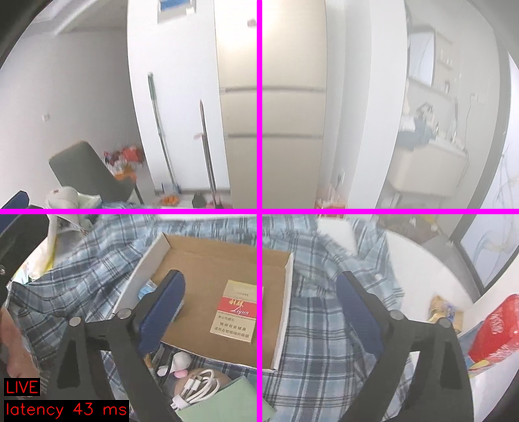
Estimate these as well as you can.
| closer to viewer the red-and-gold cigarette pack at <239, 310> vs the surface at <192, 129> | The red-and-gold cigarette pack at <239, 310> |
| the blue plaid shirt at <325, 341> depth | 23 centimeters |
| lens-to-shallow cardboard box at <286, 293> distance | 27 centimeters |
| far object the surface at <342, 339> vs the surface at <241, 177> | The surface at <241, 177> |
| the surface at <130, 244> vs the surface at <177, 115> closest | The surface at <130, 244> |
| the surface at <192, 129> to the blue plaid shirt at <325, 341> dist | 164 centimeters |
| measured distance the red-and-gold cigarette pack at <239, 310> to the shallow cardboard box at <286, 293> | 7 centimeters |
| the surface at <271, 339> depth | 24 centimeters |
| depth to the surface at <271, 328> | 25 centimeters |
